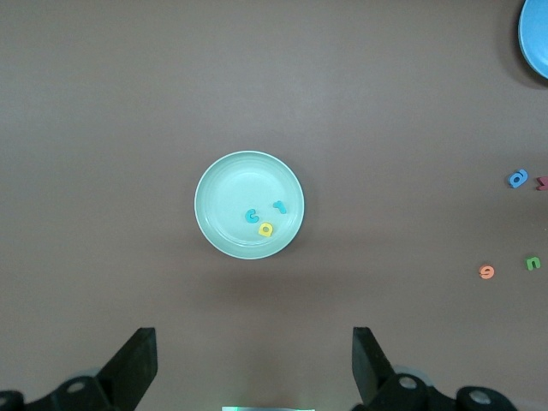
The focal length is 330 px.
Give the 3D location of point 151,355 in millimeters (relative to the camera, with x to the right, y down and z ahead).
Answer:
(-55, 64, 144)

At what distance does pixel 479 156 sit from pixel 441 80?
15.3 centimetres

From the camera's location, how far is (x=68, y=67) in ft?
1.94

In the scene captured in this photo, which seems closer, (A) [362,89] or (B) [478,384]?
(A) [362,89]

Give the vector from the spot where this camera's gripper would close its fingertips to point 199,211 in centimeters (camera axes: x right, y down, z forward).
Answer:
(-12.9, -5.7, 44.0)

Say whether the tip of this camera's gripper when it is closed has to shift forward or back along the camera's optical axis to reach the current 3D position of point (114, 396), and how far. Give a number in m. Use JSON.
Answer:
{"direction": "back", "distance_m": 0.052}

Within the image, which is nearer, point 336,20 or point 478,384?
point 336,20

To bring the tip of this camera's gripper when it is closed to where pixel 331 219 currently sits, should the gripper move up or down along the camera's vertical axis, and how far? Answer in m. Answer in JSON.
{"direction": "up", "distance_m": 0.043}

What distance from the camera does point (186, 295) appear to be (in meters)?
0.66

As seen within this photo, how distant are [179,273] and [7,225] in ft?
1.13

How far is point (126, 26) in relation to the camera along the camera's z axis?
22.73 inches

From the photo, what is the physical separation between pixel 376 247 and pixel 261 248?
21.9cm

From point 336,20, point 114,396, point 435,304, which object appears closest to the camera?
point 114,396

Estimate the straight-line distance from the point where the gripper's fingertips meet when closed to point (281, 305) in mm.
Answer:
506

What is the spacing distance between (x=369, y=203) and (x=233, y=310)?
33.7 cm

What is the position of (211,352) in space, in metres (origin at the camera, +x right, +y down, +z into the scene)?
(-0.134, 0.292, 0.673)

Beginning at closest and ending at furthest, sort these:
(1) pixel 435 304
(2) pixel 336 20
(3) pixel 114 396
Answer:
(3) pixel 114 396, (2) pixel 336 20, (1) pixel 435 304

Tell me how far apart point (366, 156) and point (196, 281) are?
0.40 m

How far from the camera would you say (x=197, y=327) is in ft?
2.18

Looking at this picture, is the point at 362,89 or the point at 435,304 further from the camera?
the point at 435,304

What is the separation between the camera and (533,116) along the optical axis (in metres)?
0.59

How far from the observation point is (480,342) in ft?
2.16

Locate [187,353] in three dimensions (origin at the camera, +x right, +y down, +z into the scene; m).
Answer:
(-0.181, 0.294, 0.674)

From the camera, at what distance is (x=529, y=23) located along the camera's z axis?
554 mm

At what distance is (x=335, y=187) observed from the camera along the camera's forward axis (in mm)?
616

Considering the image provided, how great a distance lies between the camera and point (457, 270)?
2.089ft

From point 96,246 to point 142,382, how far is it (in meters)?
0.59
